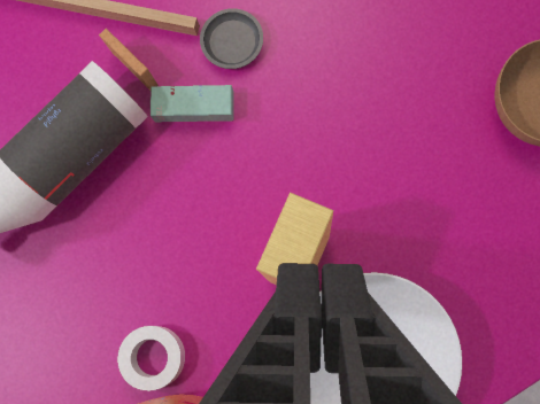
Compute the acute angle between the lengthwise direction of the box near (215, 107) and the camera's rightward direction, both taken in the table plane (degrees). 0
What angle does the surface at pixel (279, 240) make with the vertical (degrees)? 90
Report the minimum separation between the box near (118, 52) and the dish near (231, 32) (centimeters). 5.1
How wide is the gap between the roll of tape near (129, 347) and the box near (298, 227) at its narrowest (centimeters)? 9.3
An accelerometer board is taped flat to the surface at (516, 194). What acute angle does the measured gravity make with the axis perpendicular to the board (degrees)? 0
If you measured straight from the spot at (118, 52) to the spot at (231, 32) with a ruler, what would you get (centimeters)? 10.7
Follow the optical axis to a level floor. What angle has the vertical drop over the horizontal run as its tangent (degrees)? 78
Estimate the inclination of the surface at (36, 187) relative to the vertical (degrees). 47
